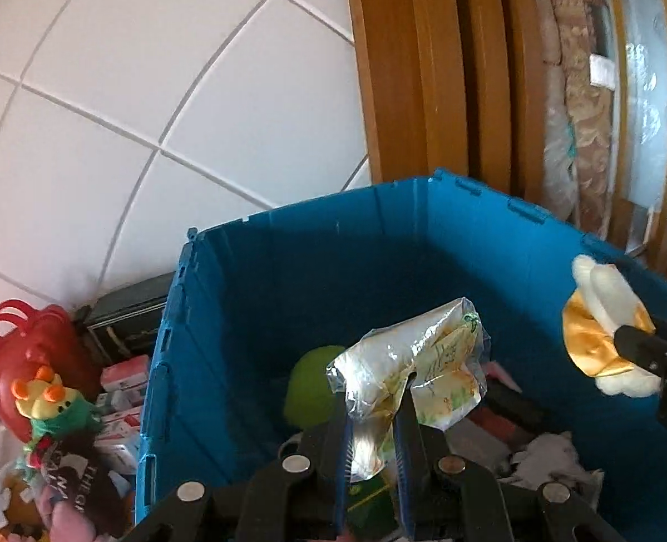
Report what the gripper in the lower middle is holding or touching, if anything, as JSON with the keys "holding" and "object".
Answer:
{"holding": true, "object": "crinkled clear plastic packet"}
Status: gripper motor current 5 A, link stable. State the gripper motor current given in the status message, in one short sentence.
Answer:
The gripper motor current is 5 A.
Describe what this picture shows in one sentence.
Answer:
A gripper holds a crinkled, shiny plastic packet over a blue bin with assorted items inside, with toys and small boxes beside it and a white tiled wall behind.
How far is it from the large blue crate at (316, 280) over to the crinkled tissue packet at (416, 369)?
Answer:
Approx. 17in
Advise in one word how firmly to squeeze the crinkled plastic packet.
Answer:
Gently
